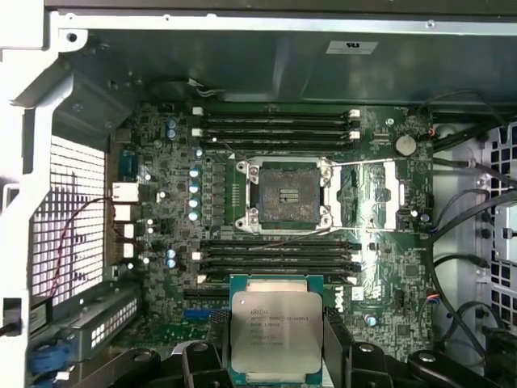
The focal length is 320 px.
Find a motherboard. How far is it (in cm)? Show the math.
Location: (229, 189)
Opposite edges: (117, 225), (429, 233)
Size in the image = √((429 - 117)² + (233 - 225)²) = 312 px
Actual size ≈ 29.9 cm
Depth = focal length × actual size / size in the image = 320 × 29.9 / 312 = 30.7 cm
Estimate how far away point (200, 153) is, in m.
0.305
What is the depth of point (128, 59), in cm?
22.4
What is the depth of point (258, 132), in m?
0.313
